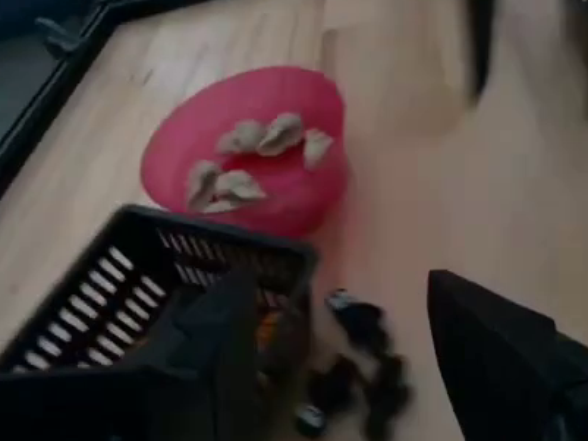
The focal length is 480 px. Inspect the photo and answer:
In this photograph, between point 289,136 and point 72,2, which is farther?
point 72,2

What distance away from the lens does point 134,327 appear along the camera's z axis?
239mm

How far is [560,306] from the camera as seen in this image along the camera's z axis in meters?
0.18

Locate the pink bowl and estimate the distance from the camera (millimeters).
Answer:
(170, 163), 278 millimeters

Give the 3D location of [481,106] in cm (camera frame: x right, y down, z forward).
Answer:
(11.0, -6.7, 26.9)

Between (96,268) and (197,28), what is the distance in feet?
1.01

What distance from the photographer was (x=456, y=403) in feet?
0.30

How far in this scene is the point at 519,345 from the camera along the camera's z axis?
0.232ft

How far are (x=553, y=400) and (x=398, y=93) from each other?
0.865ft

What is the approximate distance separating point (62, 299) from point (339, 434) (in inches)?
5.25

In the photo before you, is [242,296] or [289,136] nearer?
[242,296]

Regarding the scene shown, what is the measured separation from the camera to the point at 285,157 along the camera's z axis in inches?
11.19

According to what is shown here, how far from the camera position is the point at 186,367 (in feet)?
0.20

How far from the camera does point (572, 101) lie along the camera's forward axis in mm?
249

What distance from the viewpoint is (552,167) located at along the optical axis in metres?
0.23

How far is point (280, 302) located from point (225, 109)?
0.14 meters

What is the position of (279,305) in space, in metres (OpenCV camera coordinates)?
(-0.006, 0.037, 0.210)

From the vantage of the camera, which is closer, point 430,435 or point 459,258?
point 430,435
